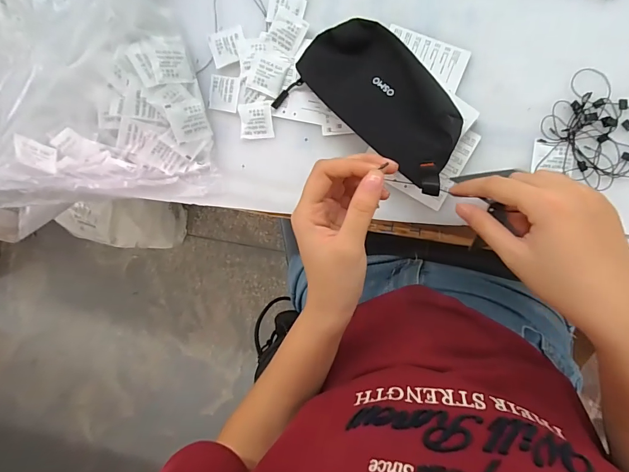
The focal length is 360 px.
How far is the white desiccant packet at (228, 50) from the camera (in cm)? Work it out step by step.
Endpoints: (222, 30), (233, 63)
True size ≈ 4.1 cm
Size in pixels = √((233 − 222)² + (63 − 30)²) = 35 px
Distance from the camera = focal length × true size ÷ size in pixels = 360 × 4.1 ÷ 35 = 42.2 cm
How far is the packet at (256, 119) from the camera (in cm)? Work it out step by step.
Endpoints: (257, 101), (261, 139)
True size ≈ 4.4 cm
Size in pixels = √((261 − 257)² + (139 − 101)²) = 38 px
Distance from the camera = focal length × true size ÷ size in pixels = 360 × 4.4 ÷ 38 = 41.7 cm
